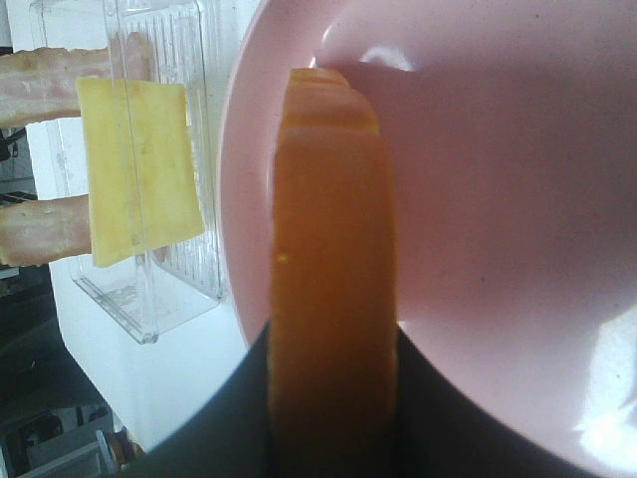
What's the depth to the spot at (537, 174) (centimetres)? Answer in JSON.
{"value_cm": 13.8}

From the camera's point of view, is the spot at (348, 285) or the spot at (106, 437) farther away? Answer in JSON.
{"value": "spot at (106, 437)"}

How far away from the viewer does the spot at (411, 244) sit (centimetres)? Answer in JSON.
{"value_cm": 17.7}

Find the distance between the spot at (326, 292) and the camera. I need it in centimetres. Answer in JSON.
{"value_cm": 7.1}

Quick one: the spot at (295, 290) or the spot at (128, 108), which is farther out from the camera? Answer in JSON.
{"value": "spot at (128, 108)"}

